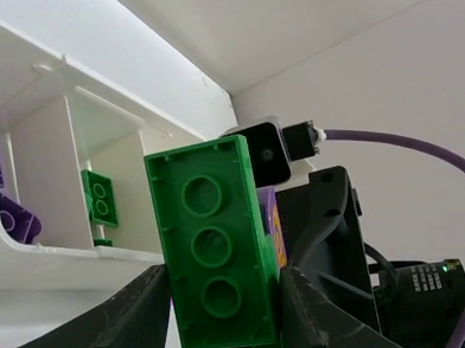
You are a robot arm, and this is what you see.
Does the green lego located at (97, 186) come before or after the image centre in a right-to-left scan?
After

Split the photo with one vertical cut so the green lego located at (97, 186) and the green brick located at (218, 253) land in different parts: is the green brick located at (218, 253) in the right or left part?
Right

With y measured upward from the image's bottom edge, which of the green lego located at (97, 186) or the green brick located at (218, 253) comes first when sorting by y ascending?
The green brick

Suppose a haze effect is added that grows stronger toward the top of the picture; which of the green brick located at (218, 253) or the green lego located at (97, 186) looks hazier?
The green lego

